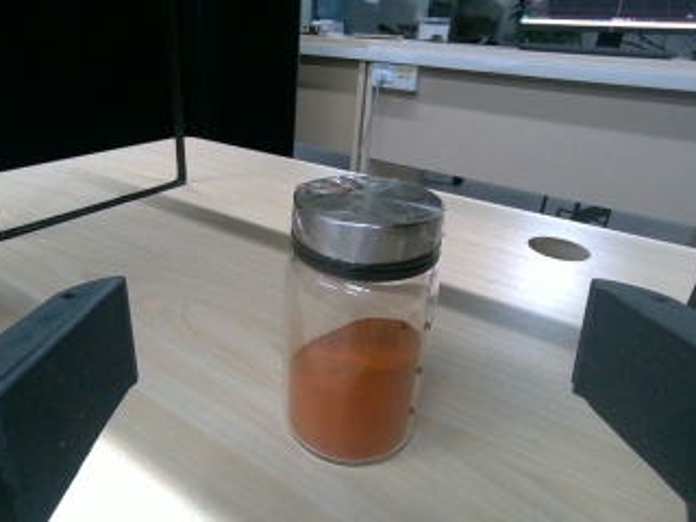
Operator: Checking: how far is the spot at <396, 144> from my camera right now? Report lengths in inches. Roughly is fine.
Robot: 70in
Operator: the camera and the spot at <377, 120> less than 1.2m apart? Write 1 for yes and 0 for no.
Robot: 0
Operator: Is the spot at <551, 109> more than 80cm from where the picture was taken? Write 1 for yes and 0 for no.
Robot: 1
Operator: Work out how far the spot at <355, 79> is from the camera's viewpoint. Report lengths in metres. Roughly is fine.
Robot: 1.73m
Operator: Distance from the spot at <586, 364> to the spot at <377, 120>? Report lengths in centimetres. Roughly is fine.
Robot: 177cm
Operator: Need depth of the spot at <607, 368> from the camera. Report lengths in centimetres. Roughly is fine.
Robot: 9cm
